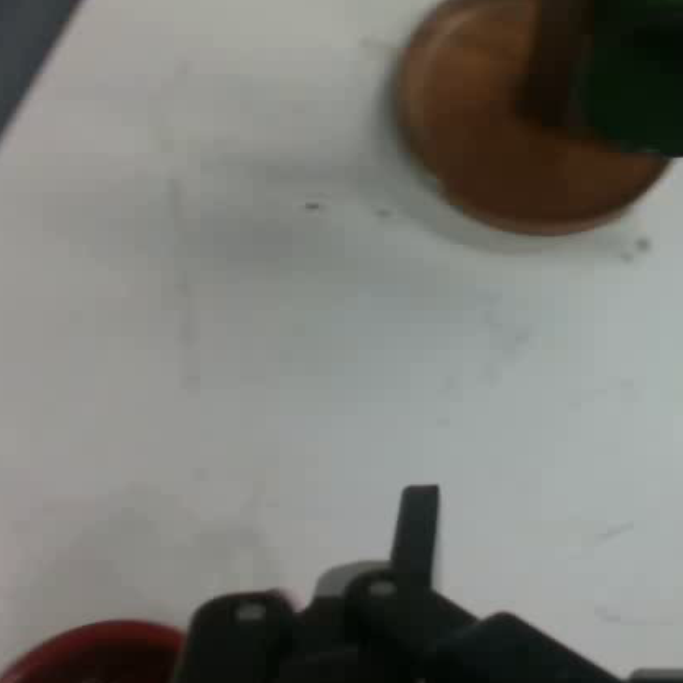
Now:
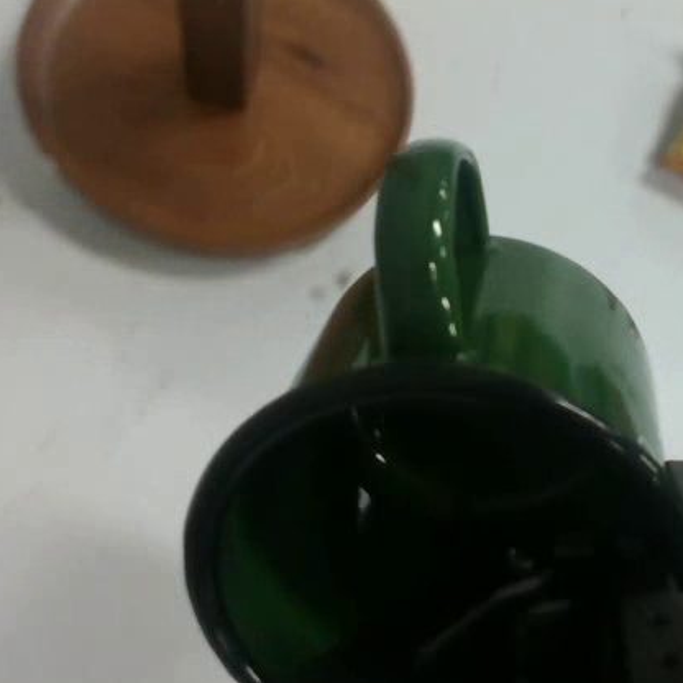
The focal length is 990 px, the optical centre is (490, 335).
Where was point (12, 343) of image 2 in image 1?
[413, 314]
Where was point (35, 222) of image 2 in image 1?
[415, 224]
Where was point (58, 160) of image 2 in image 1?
[431, 175]
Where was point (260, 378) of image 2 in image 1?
[592, 324]
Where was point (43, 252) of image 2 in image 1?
[424, 245]
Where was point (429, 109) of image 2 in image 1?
out of view
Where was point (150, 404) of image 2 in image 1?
[515, 350]
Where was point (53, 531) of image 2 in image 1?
[462, 446]
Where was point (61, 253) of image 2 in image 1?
[436, 245]
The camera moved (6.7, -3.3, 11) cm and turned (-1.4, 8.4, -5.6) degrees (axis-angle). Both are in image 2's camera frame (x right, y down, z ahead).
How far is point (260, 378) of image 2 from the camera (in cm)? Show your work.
In image 1: (592, 324)
Lens distortion: small
Corrected for the turn = (592, 324) rotated by (1.4, -8.4, 5.6) degrees = (448, 303)
Disparity in x = 448 − 260 = 188 px
Pixels from centre = 448 − 490 = -42 px
Depth = (focal length × move right − pixels from centre × move ahead) ÷ disparity = (990 × 6.7 − (-42) × 11) ÷ 188 = (6633 − (-462)) ÷ 188 = 7095 ÷ 188 = 37.7 cm
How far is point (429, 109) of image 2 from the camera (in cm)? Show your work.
In image 1: out of view, so can't triangulate
Depth ≈ 43.2 cm
